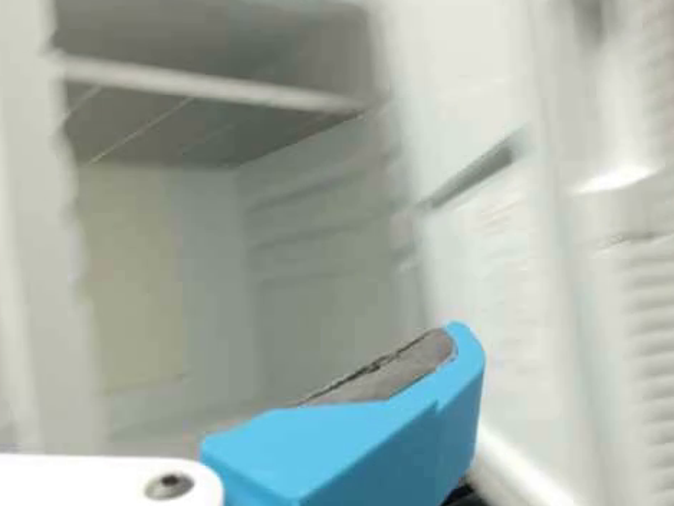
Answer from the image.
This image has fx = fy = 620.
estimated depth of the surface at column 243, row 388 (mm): 659
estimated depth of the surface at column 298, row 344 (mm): 624
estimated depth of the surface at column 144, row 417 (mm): 624
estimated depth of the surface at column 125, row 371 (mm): 618
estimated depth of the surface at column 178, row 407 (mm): 635
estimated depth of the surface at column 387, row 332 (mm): 534
